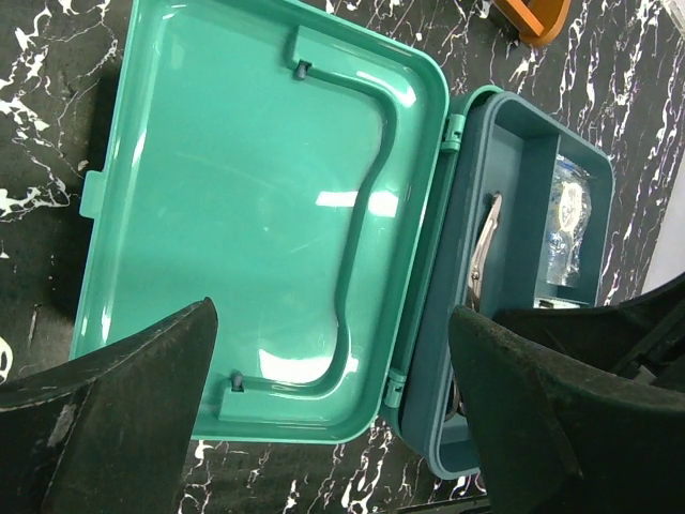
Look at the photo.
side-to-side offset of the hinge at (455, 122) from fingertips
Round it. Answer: 7 centimeters to the right.
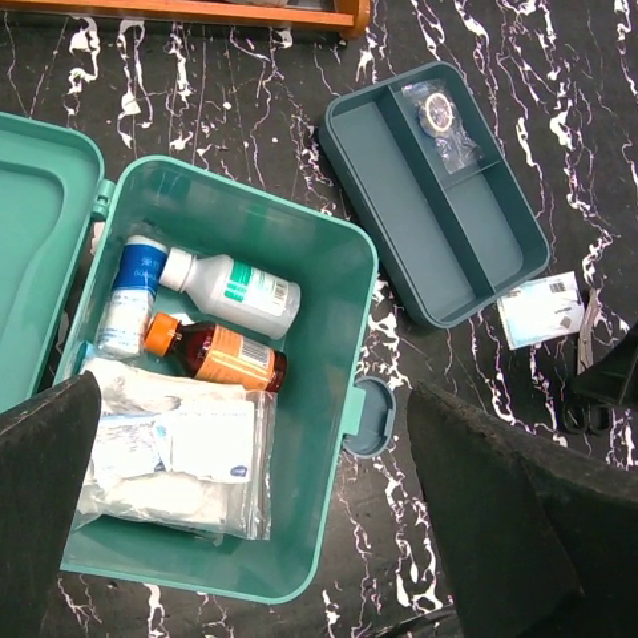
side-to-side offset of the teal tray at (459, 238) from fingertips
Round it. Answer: 18 centimeters to the right.
